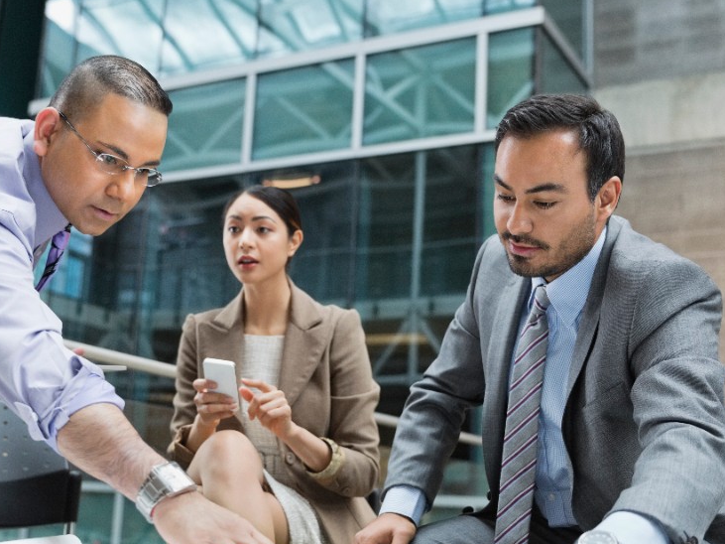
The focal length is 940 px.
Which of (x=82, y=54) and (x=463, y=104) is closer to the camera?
(x=463, y=104)

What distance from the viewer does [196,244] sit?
709 centimetres

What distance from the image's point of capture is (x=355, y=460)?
2.40 meters

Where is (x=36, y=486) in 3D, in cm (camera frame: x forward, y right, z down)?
(230, -81, 53)

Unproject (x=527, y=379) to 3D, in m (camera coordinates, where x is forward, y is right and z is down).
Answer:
(1.68, 0.30, 0.19)

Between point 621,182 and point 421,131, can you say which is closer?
point 621,182

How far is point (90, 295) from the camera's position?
7440mm

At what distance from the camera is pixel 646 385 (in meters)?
1.45

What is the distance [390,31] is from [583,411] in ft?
18.1

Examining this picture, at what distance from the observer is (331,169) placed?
22.0ft

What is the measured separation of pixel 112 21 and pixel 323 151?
2.56m

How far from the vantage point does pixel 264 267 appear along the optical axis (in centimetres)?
272

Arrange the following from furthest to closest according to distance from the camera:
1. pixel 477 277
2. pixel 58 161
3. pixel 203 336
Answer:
1. pixel 203 336
2. pixel 477 277
3. pixel 58 161

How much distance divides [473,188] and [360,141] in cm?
94

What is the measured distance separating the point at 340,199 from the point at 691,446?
213 inches

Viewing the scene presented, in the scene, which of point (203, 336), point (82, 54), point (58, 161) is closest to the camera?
point (58, 161)

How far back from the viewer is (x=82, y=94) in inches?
64.5

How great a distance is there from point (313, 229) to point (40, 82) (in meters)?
3.30

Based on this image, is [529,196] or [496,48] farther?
[496,48]

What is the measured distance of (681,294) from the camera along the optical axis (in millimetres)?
1539

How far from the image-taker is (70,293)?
7.46 m

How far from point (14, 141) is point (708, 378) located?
1185mm

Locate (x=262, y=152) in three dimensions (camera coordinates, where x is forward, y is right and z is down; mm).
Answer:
(7040, -754, -897)
